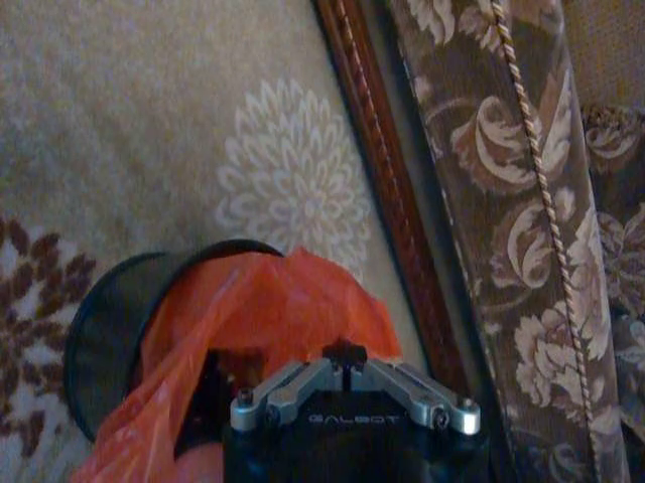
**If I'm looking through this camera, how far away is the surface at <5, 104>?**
about 0.396m

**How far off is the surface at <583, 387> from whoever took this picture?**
about 0.653m

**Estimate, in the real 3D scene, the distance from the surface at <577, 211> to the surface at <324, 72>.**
about 0.567m

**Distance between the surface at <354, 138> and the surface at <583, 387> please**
about 0.643m

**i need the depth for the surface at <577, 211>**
about 0.570m

